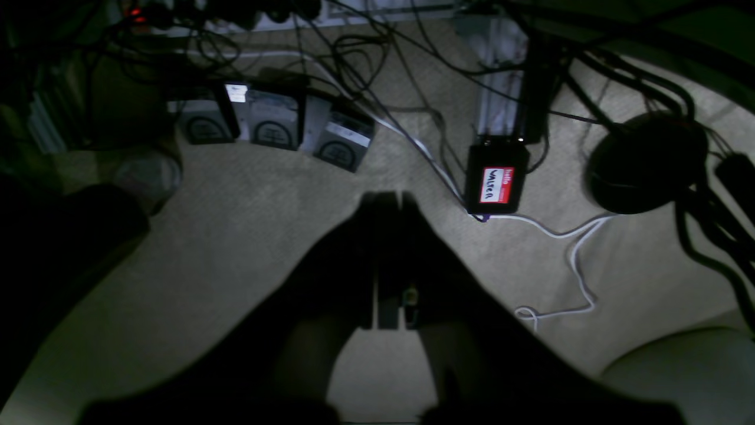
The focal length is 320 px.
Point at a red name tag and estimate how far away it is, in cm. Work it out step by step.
Position in the image: (496, 182)
Endpoints: (494, 203), (499, 166)
Size in the image = √((499 - 494)² + (203 - 166)²) = 37 px
Real size ≈ 6.9 cm
Distance from the camera = focal length · real size / size in the image = 320 · 6.9 / 37 = 59.7 cm
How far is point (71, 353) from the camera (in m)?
1.095
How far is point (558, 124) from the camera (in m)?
0.594
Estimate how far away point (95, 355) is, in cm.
109.9
